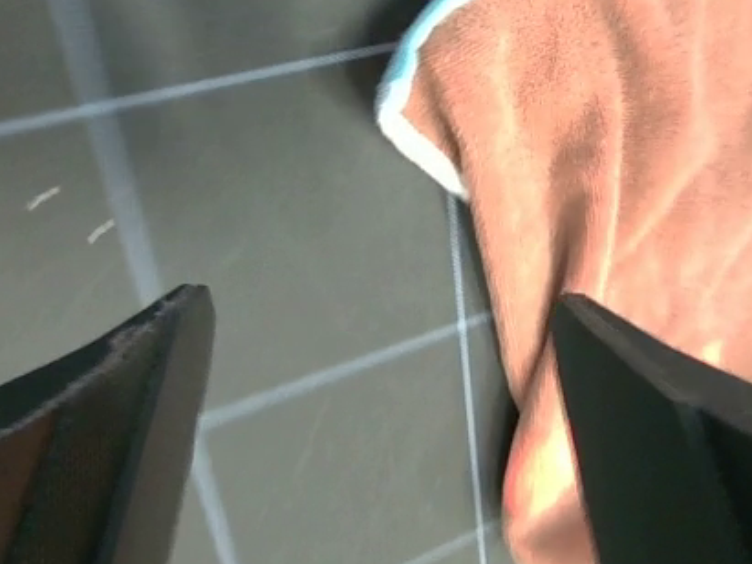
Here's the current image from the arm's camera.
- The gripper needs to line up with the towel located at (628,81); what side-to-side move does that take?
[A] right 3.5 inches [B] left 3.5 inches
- A
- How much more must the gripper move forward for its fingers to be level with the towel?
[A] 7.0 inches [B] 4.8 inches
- B
